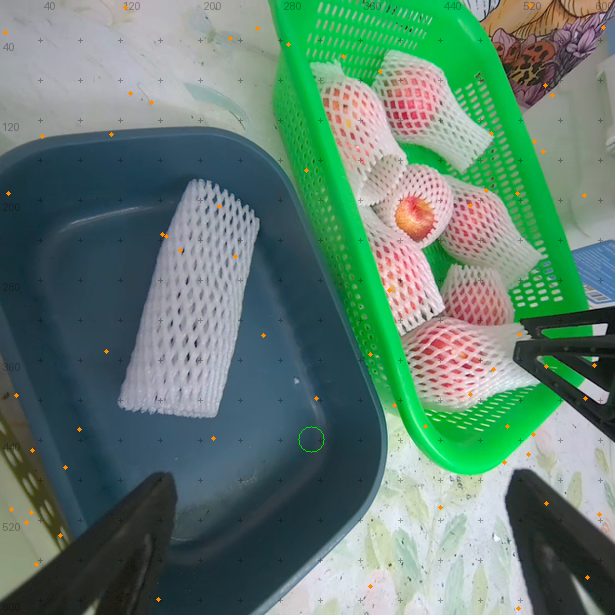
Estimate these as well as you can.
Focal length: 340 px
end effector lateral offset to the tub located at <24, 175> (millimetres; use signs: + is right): -155
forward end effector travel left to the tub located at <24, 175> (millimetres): 111
